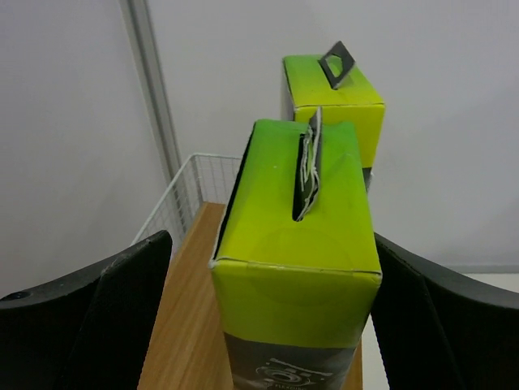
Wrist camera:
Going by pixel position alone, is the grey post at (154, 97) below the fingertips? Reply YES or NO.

NO

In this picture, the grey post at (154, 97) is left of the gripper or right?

left

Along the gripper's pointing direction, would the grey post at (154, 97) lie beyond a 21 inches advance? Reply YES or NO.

NO

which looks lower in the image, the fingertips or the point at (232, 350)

the point at (232, 350)

